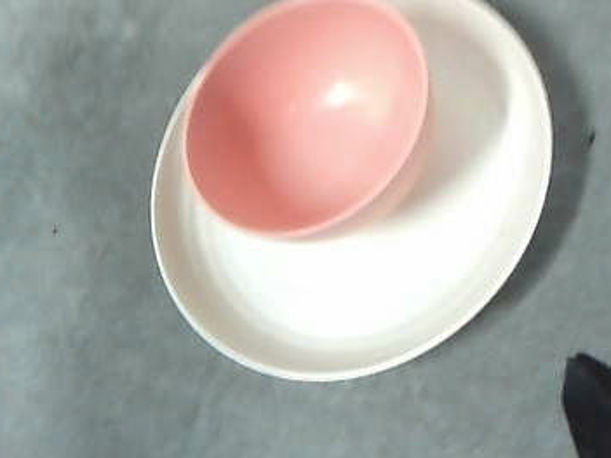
Align with the bowl at pixel (305, 110): left or right?
A) left
B) right
B) right
What's the horizontal offset of the plate at pixel (402, 282) from the tool tip in this view?
A) 2 inches to the left
B) 2 inches to the right
B) 2 inches to the right
Teleop check — nudging the hand 27 inches forward, would it still be short of the bowl at pixel (305, 110)?
A) Yes
B) No
B) No
Along the approach direction, how far is the plate at pixel (402, 282) past the fingertips?
A) 4 inches
B) 8 inches
B) 8 inches
